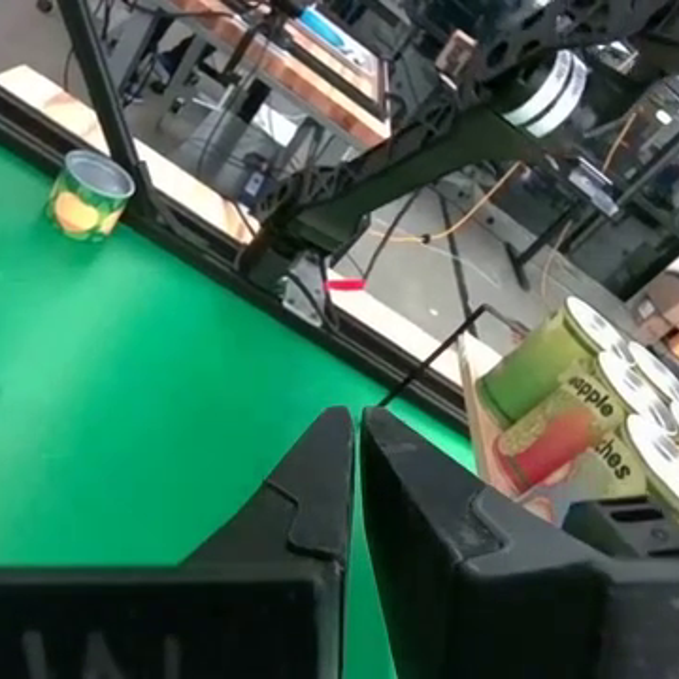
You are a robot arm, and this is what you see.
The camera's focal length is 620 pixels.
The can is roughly 63 mm across.
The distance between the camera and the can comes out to 540 mm.
